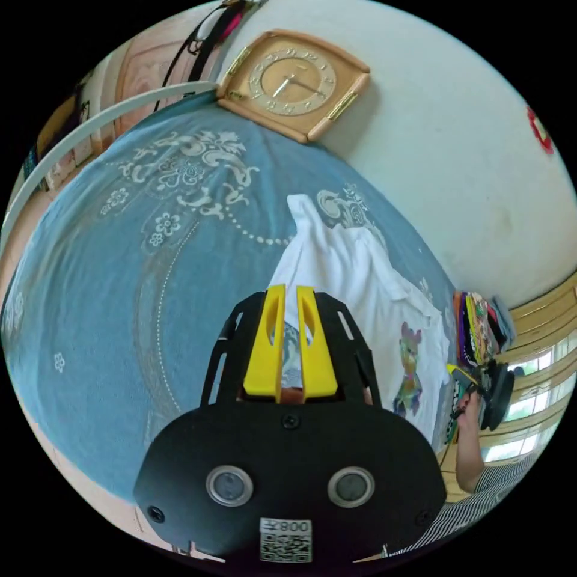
the point at 163,339 camera range - 0.221 m
distant one of the point at 348,234, the point at 199,203 - the point at 348,234
the point at 227,198 depth from viewpoint - 0.346 m
the point at 229,306 / the point at 199,203 distance - 0.241 m
est. distance the point at 163,339 to the point at 323,263 - 0.366 m
Distance (the point at 348,234, the point at 227,198) - 0.358 m
